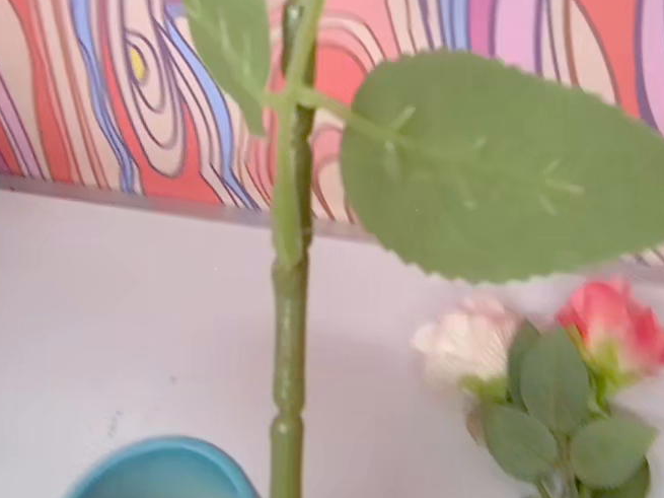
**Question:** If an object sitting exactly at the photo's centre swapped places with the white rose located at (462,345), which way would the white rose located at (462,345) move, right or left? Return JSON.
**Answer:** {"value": "left"}

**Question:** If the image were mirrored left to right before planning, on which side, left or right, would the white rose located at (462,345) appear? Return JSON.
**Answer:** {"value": "left"}

